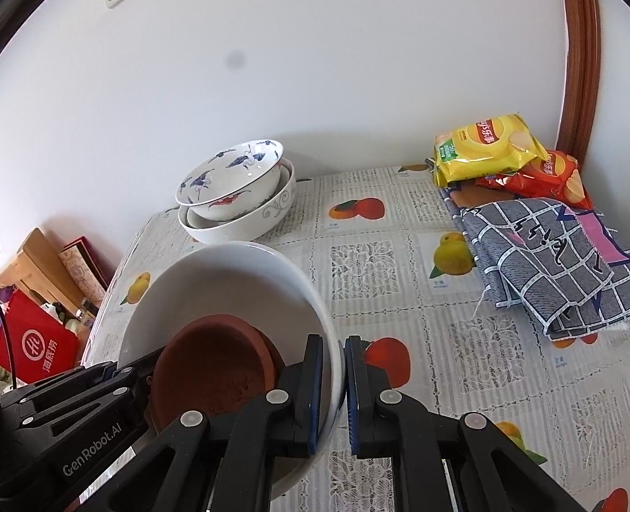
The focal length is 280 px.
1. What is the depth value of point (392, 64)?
Approximately 14.1 inches.
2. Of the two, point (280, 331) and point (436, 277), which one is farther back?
Point (436, 277).
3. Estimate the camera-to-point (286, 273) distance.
Approximately 4.7 inches.
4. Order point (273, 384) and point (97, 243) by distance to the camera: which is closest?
Point (273, 384).
